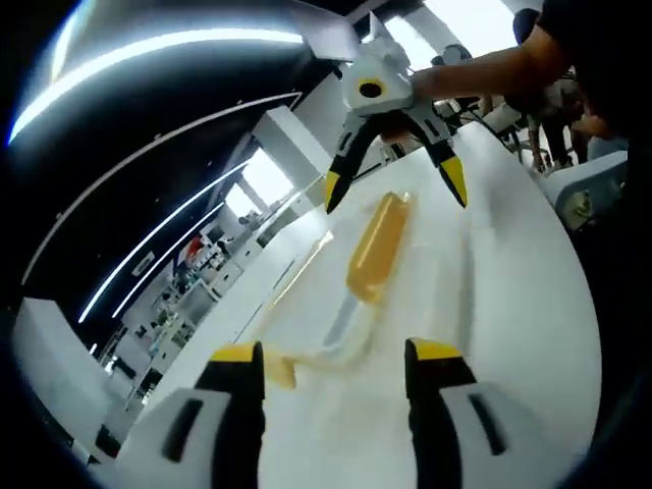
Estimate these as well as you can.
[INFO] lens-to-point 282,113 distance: 14 feet.
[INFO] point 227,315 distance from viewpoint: 2 feet.
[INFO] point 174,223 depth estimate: 16 feet.
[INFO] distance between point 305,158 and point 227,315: 14 feet.
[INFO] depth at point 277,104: 14 feet.
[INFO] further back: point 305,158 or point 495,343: Point 305,158.
